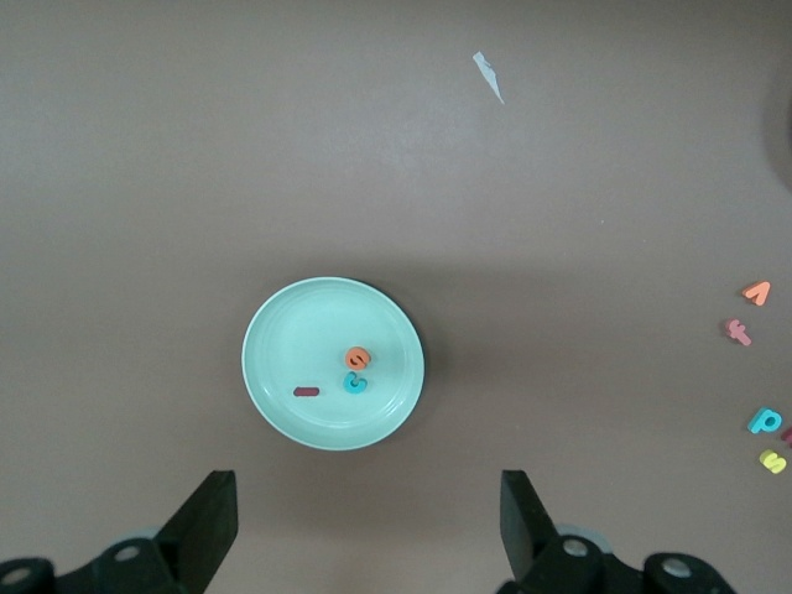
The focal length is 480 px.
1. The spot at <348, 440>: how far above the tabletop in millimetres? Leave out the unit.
21
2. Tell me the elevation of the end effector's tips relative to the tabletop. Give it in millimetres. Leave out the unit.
363
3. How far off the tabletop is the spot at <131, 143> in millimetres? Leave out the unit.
0
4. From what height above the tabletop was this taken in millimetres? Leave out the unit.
510
